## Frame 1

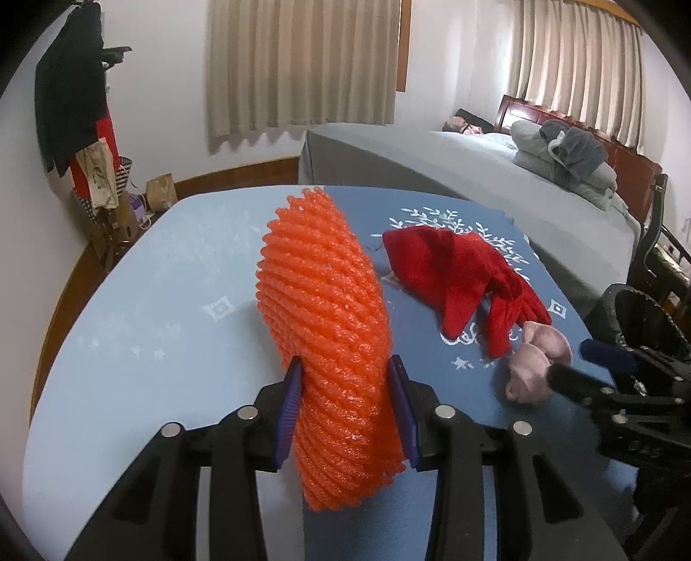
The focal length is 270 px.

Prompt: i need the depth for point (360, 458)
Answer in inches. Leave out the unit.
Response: 3.6

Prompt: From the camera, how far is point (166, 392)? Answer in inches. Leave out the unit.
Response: 5.7

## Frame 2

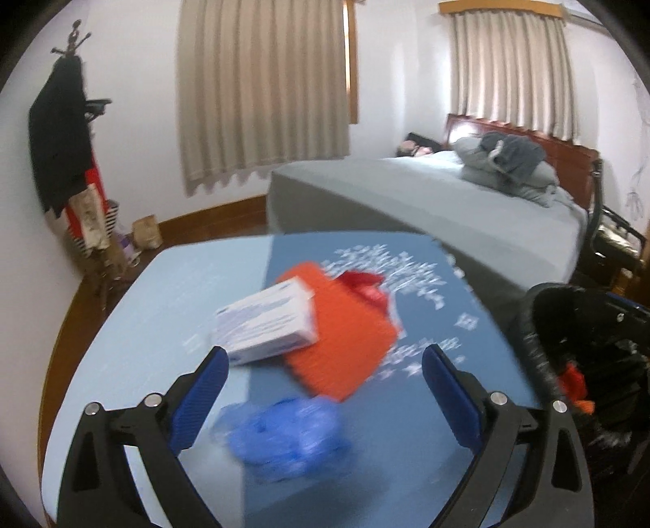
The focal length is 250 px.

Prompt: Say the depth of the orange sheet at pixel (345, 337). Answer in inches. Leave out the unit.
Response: 8.4

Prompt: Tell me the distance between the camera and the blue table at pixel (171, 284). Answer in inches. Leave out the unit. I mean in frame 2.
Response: 14.1

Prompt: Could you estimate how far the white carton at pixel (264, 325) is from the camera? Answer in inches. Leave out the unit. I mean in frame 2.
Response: 8.2

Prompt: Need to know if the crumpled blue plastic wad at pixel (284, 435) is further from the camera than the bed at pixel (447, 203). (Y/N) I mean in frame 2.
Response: N.

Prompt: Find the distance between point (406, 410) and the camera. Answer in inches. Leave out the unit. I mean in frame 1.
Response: 3.2

